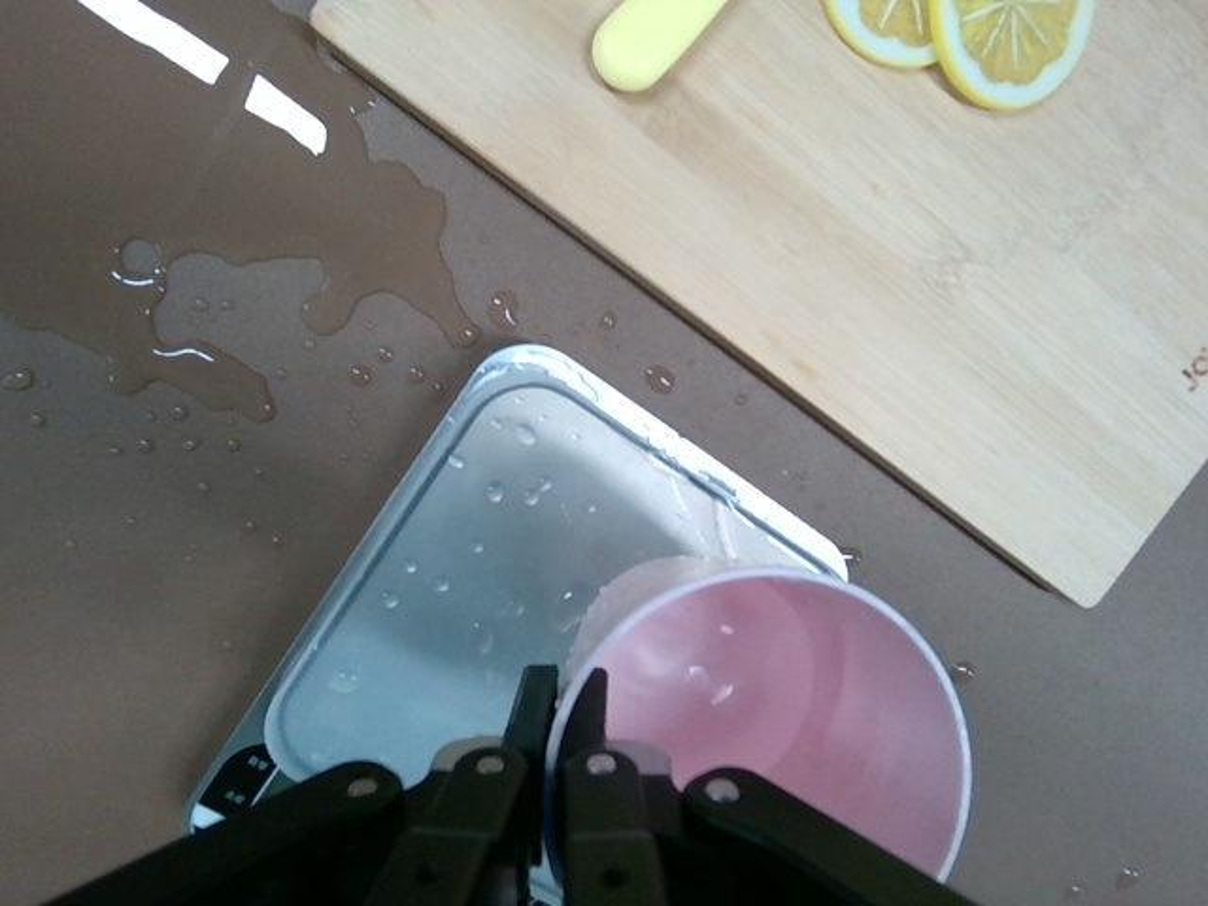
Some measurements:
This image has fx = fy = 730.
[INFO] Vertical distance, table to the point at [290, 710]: 3.6 cm
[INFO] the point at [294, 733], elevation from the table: 3.6 cm
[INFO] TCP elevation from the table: 9.7 cm
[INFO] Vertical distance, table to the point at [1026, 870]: 0.0 cm
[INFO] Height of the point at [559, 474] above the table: 3.9 cm
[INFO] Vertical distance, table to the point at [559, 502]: 3.9 cm
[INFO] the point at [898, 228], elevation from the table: 1.5 cm
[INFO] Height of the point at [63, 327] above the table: 0.0 cm
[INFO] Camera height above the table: 24.7 cm
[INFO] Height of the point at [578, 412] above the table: 3.8 cm
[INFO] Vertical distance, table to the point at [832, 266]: 1.5 cm
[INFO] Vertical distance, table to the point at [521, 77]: 1.6 cm
